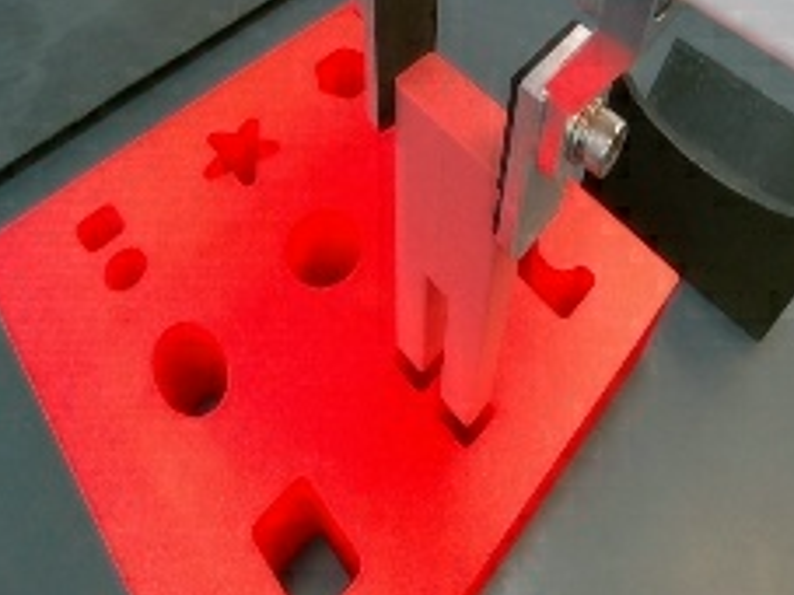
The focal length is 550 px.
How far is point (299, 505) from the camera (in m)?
0.21
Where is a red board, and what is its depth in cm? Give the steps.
Pixel: (201, 323)
Edges: (58, 196), (506, 544)
Size in the image = √((506 − 58)² + (544 − 196)²) = 567 px
True size ≈ 23.5 cm
Depth = focal length × true size ÷ size in the image = 550 × 23.5 ÷ 567 = 22.8 cm
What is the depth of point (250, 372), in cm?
22.0
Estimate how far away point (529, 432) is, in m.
0.21
